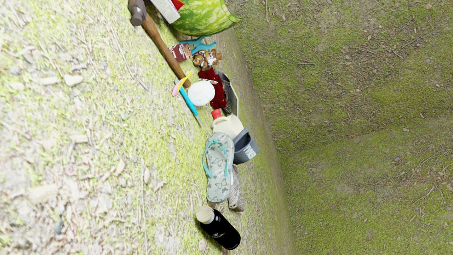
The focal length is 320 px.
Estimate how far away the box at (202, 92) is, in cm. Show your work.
Opposite edges: (187, 92), (215, 92)
Real size across the view ≈ 9.5 cm
Apparent size = 215 − 187 = 28 px
Distance = focal length × real size ÷ apparent size = 320 × 9.5 ÷ 28 = 108.6 cm
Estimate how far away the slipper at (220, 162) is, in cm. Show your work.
Opposite edges: (220, 132), (213, 203)
Real size across the view ≈ 22.0 cm
Apparent size = √((220 − 213)² + (203 − 132)²) = 71 px
Distance = focal length × real size ÷ apparent size = 320 × 22.0 ÷ 71 = 99.2 cm
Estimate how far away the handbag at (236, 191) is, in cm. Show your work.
Opposite edges: (232, 165), (240, 211)
Real size across the view ≈ 17.5 cm
Apparent size = √((240 − 232)² + (211 − 165)²) = 47 px
Distance = focal length × real size ÷ apparent size = 320 × 17.5 ÷ 47 = 119.1 cm
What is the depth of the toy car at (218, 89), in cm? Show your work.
Opposite edges: (206, 70), (222, 108)
Real size across the view ≈ 16.5 cm
Apparent size = √((222 − 206)² + (108 − 70)²) = 41 px
Distance = focal length × real size ÷ apparent size = 320 × 16.5 ÷ 41 = 128.8 cm
